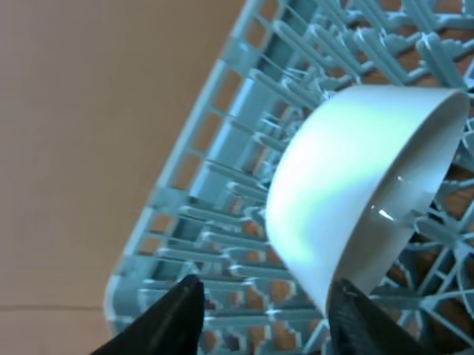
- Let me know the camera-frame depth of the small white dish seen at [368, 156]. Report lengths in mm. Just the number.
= 112
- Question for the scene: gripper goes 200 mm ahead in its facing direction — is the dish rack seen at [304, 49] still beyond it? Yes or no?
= yes
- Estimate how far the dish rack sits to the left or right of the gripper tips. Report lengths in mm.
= 40 right
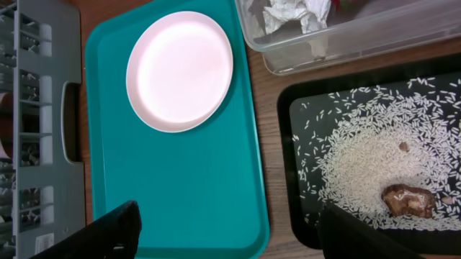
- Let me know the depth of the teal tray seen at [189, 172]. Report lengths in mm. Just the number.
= 356
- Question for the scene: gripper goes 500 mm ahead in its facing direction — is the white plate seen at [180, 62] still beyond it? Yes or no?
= no
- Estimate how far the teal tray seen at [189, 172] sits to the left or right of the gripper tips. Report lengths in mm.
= 60 left
